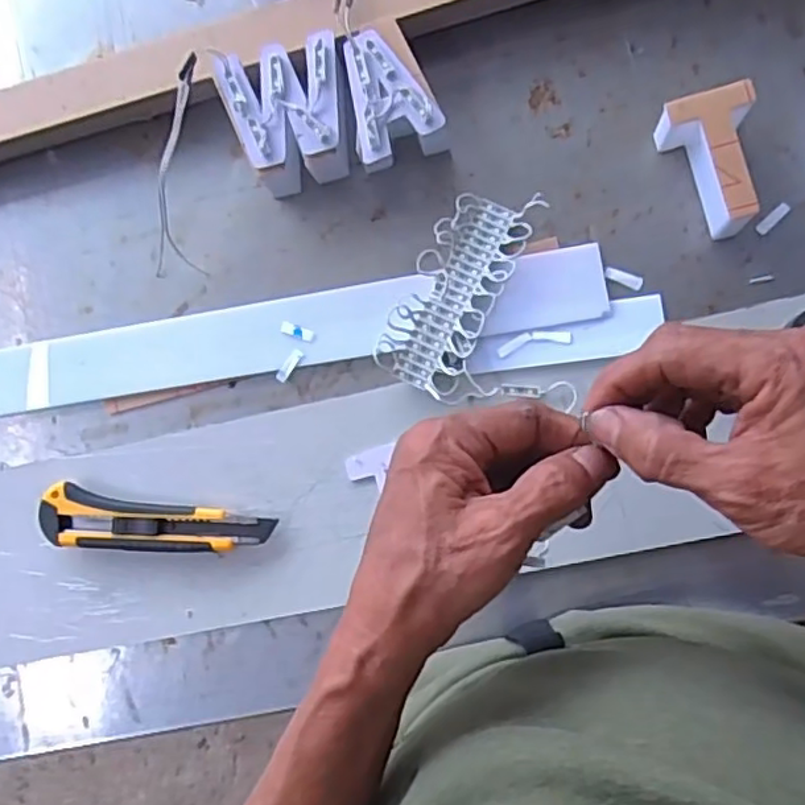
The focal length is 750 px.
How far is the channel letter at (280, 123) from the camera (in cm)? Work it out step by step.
Edge pixels: (270, 45), (299, 193)
Physical span across the line of sight ≈ 10.4 cm
Span in pixels = √((299 - 270)² + (193 - 45)²) = 151 px
Depth = focal length × physical span / span in pixels = 750 × 10.4 / 151 = 51.7 cm
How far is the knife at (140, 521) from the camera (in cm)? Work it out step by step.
Edge pixels: (38, 502), (265, 543)
Physical span across the line of sight ≈ 15.7 cm
Span in pixels = √((265 - 38)² + (543 - 502)²) = 231 px
Depth = focal length × physical span / span in pixels = 750 × 15.7 / 231 = 51.0 cm
